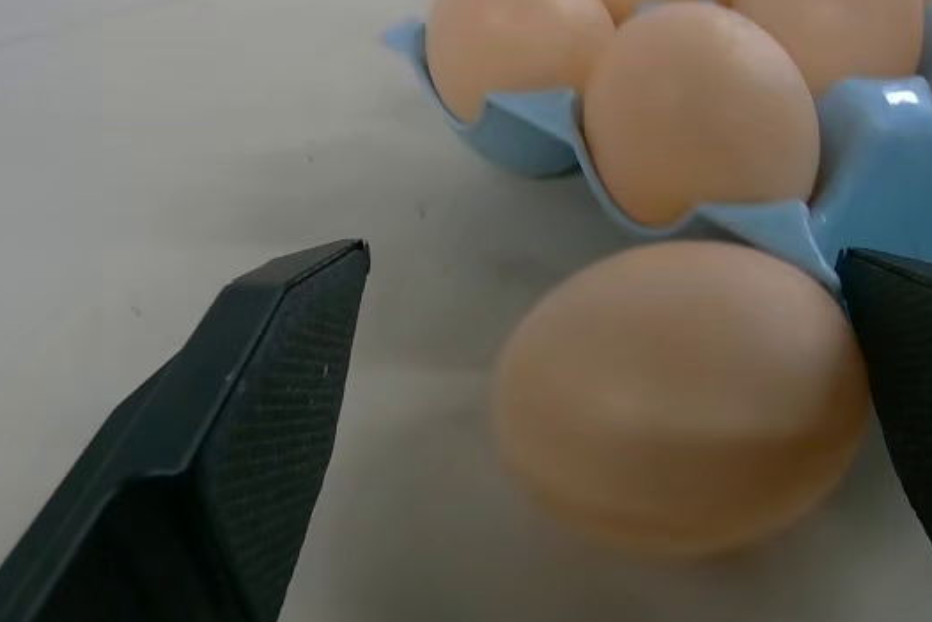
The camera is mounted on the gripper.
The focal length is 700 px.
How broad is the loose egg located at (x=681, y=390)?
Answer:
48 mm.
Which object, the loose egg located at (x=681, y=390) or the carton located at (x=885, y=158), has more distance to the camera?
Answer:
The carton.
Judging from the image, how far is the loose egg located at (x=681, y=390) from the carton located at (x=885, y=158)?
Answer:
65 mm.
